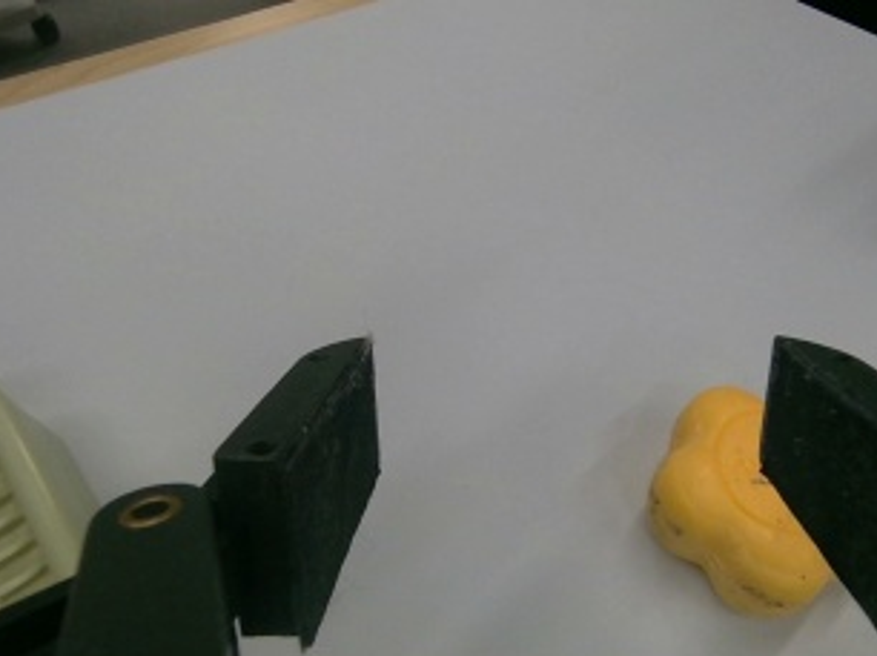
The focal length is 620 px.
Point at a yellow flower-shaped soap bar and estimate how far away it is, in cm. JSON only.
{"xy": [726, 525], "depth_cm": 16.3}
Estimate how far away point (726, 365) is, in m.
0.234
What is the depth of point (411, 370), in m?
0.225
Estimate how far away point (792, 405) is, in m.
0.094
